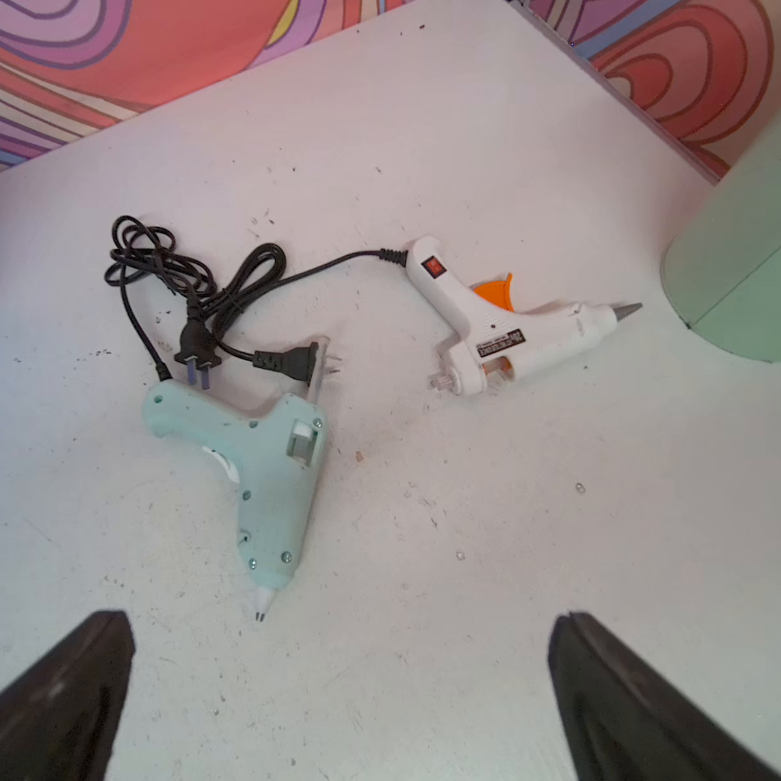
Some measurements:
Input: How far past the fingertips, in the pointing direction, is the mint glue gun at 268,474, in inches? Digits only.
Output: 6
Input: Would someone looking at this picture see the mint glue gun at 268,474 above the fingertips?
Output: yes
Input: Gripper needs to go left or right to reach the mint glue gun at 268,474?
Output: left
